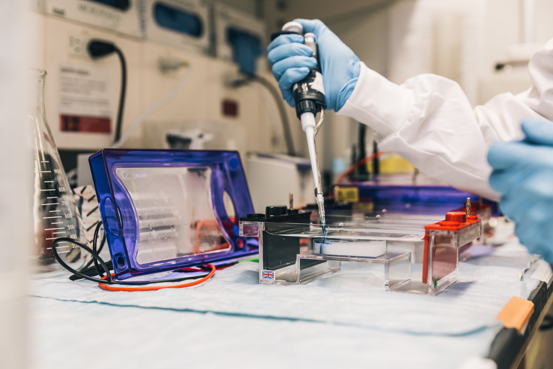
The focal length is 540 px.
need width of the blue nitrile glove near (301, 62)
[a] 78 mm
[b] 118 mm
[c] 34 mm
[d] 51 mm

[b] 118 mm

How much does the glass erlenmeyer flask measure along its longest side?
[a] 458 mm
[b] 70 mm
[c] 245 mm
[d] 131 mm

[c] 245 mm

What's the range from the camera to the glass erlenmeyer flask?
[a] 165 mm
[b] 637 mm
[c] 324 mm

[b] 637 mm

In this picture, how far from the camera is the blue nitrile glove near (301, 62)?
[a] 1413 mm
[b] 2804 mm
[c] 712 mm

[c] 712 mm

